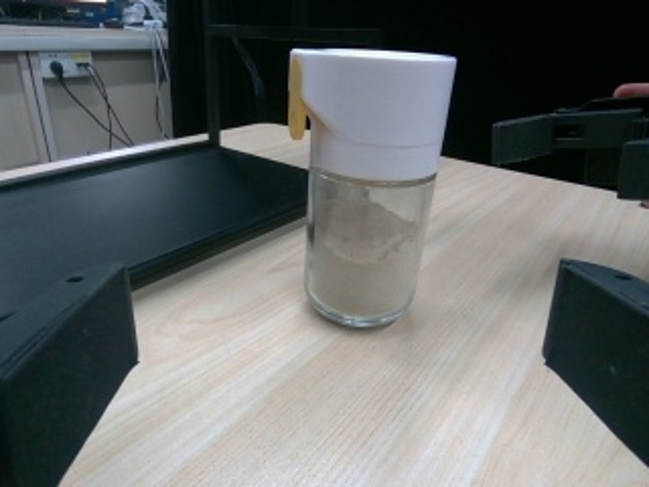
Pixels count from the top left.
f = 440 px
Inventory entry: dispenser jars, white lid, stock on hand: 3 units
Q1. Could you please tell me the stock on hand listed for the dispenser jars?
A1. The stock on hand listed is 3 units.

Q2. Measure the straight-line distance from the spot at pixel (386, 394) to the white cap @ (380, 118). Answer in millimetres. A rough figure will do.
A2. 123 mm.

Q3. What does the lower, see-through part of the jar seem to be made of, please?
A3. Clear glass, it seems

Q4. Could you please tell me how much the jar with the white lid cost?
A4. Can't tell from the photo

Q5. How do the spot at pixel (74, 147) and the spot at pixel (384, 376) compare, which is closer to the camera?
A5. The spot at pixel (384, 376).

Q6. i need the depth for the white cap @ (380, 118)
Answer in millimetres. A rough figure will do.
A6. 190 mm.

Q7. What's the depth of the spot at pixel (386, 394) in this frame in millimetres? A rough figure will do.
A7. 202 mm.

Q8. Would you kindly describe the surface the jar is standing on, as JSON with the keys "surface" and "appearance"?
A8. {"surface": "table", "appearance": "light wood grain"}

